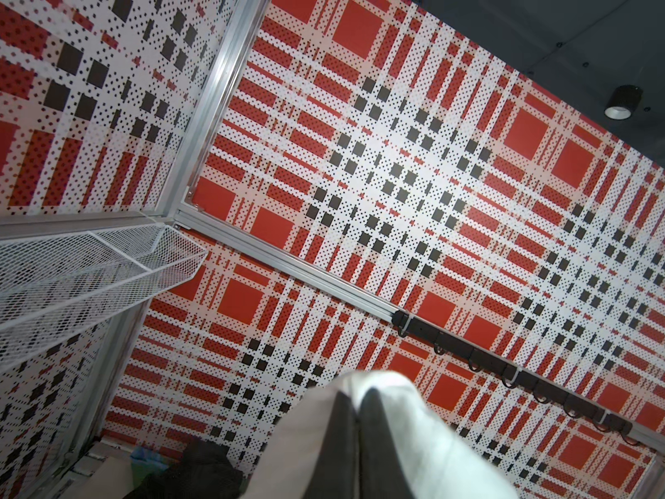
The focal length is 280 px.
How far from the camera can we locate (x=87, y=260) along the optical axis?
0.339 metres

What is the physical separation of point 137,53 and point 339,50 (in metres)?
0.306

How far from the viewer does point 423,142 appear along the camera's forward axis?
51.3 cm

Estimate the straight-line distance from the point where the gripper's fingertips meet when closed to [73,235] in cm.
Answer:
35.4

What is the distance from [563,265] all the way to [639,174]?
23.1 centimetres

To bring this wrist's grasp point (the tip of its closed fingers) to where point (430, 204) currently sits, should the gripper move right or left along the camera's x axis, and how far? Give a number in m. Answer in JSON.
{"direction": "right", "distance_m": 0.187}

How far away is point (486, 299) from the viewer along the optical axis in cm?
55.8

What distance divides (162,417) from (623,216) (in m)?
1.033

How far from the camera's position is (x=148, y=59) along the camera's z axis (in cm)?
34.8

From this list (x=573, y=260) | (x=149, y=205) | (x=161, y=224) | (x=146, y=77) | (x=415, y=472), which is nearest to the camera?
(x=415, y=472)

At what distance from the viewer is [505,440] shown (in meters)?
0.620

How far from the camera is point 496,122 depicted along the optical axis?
0.505 meters

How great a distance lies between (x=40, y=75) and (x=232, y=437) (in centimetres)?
63.2

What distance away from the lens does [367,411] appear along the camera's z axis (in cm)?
8.0

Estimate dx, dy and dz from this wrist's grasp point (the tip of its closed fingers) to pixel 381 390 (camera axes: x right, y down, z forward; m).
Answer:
(0.010, -0.004, 0.003)

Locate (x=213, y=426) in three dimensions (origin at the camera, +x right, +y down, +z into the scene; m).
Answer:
(-0.248, 0.349, 0.617)

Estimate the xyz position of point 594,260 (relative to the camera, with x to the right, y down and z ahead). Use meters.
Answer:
(0.559, 0.023, 0.545)

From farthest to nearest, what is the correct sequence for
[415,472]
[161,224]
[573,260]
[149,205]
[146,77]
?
[573,260] → [149,205] → [161,224] → [146,77] → [415,472]

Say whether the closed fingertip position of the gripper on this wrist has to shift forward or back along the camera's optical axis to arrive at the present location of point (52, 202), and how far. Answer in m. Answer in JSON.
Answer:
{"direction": "forward", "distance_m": 0.229}

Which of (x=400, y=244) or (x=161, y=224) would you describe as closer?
(x=161, y=224)

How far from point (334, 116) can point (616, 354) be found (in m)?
0.780

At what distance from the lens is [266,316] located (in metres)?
0.572

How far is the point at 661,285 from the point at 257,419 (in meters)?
0.925

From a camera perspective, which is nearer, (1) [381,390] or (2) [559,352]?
(1) [381,390]

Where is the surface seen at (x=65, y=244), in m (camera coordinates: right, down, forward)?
(-0.266, -0.005, 0.306)

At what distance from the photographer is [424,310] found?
0.563 m
